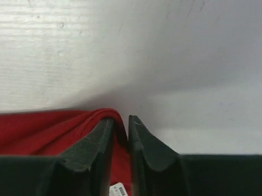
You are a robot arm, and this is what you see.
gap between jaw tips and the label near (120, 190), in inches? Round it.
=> 4 in in a straight line.
